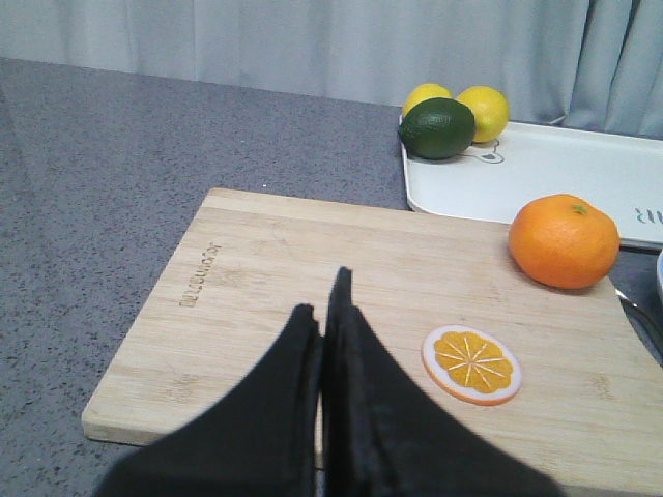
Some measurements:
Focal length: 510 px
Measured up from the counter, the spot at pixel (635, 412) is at 1.5 centimeters.
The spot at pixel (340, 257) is 1.7 centimeters above the counter.
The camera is 24.3 centimeters above the counter.
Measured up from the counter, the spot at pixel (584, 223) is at 6.8 centimeters.
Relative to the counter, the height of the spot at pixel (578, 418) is 1.5 centimeters.
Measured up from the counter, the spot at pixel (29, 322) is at 0.0 centimeters.
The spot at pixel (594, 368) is 1.5 centimeters above the counter.
